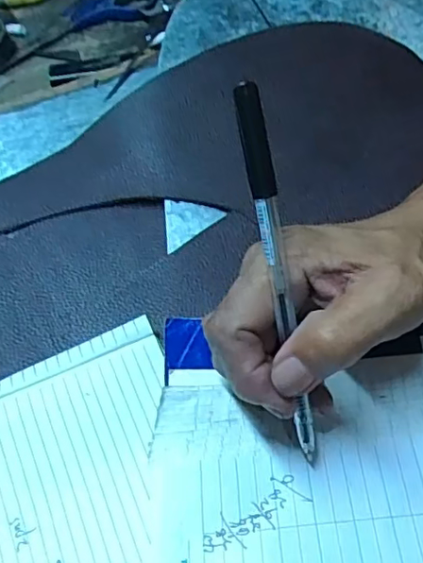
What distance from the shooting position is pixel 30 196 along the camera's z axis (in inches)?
14.59

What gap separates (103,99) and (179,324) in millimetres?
207

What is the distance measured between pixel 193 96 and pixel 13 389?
226 mm

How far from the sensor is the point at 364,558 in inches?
8.67

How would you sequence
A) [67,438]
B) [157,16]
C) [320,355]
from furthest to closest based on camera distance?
1. [157,16]
2. [67,438]
3. [320,355]

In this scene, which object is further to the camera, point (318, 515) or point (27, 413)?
point (27, 413)

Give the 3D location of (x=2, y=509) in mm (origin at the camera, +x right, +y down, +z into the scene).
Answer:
(-95, 104, 254)

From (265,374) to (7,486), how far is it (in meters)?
0.136

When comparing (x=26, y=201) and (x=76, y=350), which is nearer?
(x=76, y=350)

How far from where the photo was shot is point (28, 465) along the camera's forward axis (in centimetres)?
26.2

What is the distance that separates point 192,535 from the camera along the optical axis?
233 millimetres

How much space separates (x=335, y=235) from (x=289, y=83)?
0.643 ft

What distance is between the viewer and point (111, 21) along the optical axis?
510 mm

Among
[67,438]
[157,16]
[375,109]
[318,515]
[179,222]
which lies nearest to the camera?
[318,515]

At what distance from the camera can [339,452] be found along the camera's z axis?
25.0 centimetres

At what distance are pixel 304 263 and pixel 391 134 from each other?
0.653ft

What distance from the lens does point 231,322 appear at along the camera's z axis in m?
0.217

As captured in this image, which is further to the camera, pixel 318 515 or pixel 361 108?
pixel 361 108

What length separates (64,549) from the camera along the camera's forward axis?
243 mm

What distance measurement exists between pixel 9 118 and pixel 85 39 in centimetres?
13.4

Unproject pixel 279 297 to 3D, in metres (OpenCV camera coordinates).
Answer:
(0.027, 0.006, 0.221)

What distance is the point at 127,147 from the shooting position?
1.232 feet

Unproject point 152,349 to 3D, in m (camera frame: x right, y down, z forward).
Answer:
(-0.030, 0.035, 0.288)
